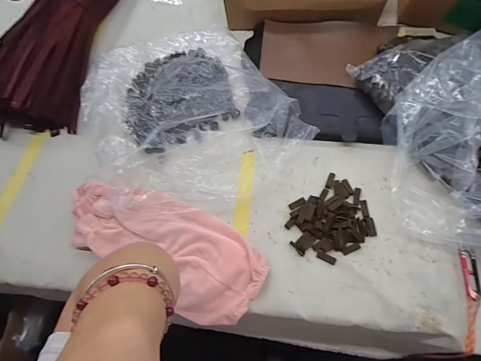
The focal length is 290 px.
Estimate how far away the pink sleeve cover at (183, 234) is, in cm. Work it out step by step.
Edge pixels: (79, 187), (252, 299)
True span ≈ 30.2 cm
Apparent span = √((252 − 79)² + (299 − 187)²) = 206 px
Depth = focal length × true span / apparent span = 290 × 30.2 / 206 = 42.5 cm
